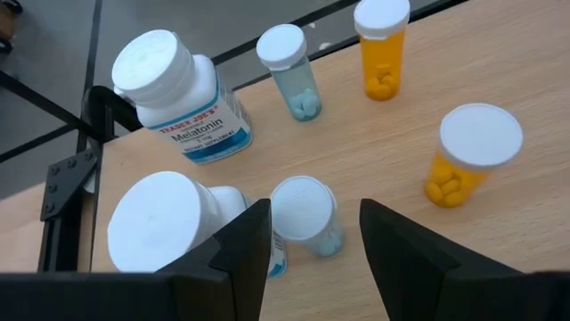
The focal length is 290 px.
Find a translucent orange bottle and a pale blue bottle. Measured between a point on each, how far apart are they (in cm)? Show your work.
Translucent orange bottle: pixel (380, 14), depth ~ 13.9 cm
Pale blue bottle: pixel (281, 44), depth ~ 15.0 cm
Offset in the image plane ~ 4.9 cm
Depth offset = 15.0 - 13.9 = 1.1 cm
Total distance = sqrt(offset in the image plane**2 + depth offset**2) = sqrt(4.9**2 + 1.1**2) = 5.0 cm
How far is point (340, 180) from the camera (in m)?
0.175
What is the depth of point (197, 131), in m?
0.170
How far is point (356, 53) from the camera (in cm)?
21.1
